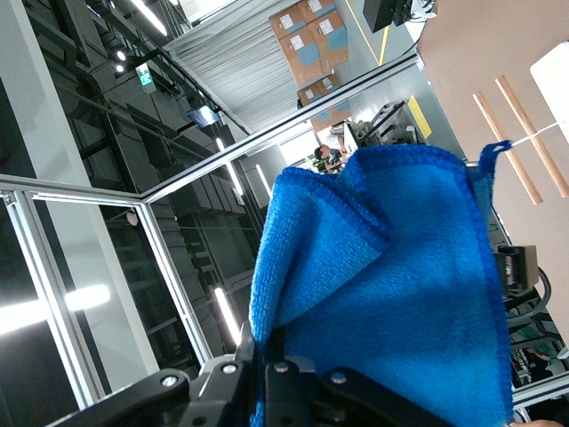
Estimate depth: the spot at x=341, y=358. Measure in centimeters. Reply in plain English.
Measured from the camera, the spot at x=341, y=358 is 15.3 cm away.
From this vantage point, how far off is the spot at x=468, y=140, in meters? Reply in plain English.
The depth of the spot at x=468, y=140 is 1.087 m.
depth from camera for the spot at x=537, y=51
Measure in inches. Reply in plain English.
The camera is separated from the spot at x=537, y=51 by 25.4 in.
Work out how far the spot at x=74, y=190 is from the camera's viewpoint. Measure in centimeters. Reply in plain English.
The spot at x=74, y=190 has a depth from the camera of 100.1 cm.
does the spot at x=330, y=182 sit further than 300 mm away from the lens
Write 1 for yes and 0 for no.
0
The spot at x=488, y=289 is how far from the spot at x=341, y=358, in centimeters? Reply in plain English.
The Euclidean distance from the spot at x=341, y=358 to the spot at x=488, y=289 measures 7.1 cm.
